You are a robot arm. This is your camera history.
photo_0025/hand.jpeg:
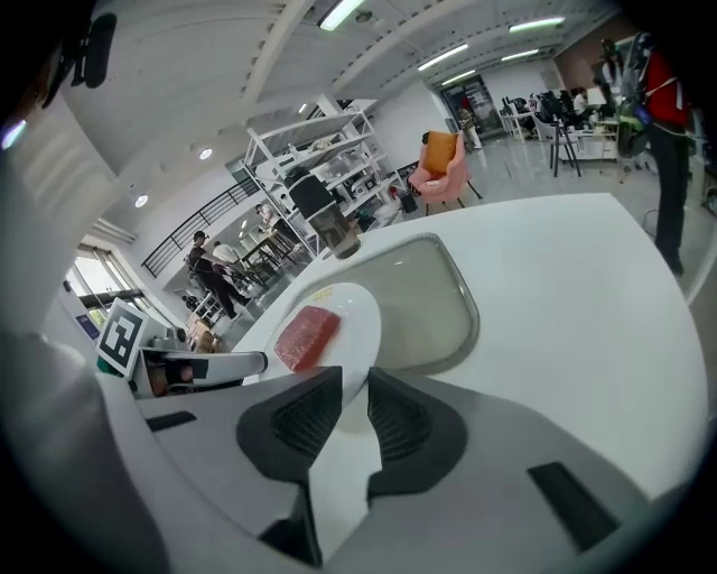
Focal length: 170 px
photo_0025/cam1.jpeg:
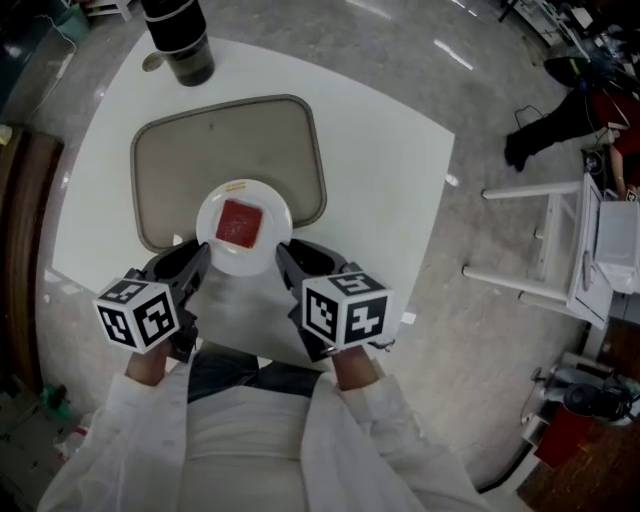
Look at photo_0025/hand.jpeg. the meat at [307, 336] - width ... 6 cm.
